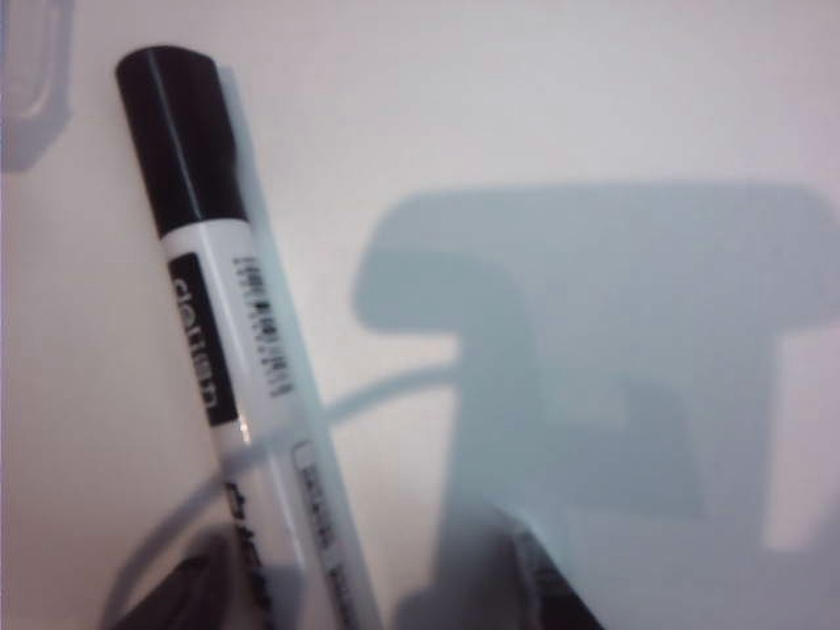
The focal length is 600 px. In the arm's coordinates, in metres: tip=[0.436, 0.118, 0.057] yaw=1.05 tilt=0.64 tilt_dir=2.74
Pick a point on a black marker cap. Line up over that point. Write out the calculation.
Black marker cap: pixel (171, 88)
Going straight down, the gripper lands at: (380, 531)
Gap right in the picture: about -0.034 m
Gap up in the picture: about 0.073 m
Picture right, in the arm's axes = (cos(yaw), sin(yaw)) = (cos(1.05), sin(1.05)) = (0.498, 0.867)
Picture up, in the arm's axes = (-sin(yaw), cos(yaw)) = (-0.867, 0.498)
Move = gap right * picture right + gap up * picture up = -0.034 * (0.498, 0.867) + 0.073 * (-0.867, 0.498) = (-0.080, 0.007) m
New position = tip + move = (0.436, 0.118) + (-0.080, 0.007) = (0.356, 0.125) m
Distance to move = sqrt((-0.080)^2 + 0.007^2) = 0.080 m
Lined up already (within 0.02 m)? 0.080 >= 0.02, so no
